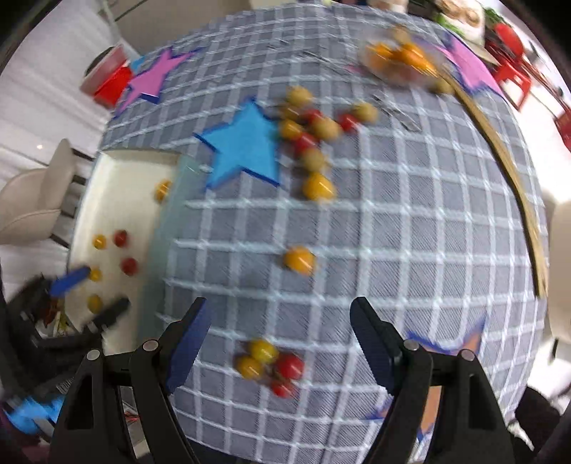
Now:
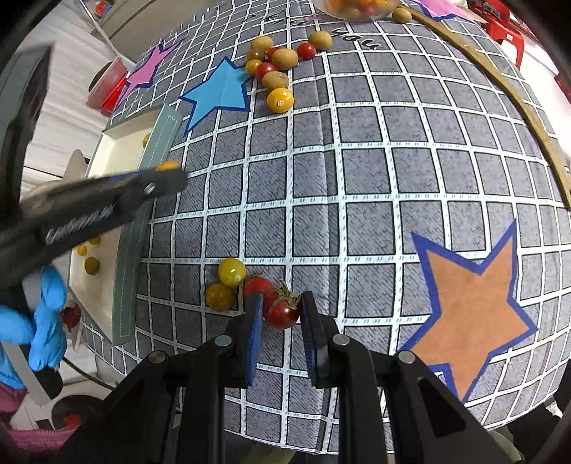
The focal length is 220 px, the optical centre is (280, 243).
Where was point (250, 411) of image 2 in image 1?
[267, 444]
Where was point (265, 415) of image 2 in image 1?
[279, 446]
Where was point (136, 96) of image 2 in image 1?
[141, 110]
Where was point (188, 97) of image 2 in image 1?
[209, 141]
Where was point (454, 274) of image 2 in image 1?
hidden
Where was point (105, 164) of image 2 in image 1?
[104, 184]
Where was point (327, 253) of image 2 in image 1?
[343, 343]
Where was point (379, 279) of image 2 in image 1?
hidden
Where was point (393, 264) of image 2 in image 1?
hidden
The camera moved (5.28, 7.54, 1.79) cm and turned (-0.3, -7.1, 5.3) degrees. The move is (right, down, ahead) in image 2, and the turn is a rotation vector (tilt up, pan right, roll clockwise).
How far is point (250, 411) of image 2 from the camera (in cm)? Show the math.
In image 1: (267, 444)
Lens distortion: too large to triangulate
Depth ≈ 15.4 cm
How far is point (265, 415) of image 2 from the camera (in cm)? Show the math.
In image 1: (279, 446)
Lens distortion: too large to triangulate
Depth ≈ 14.9 cm
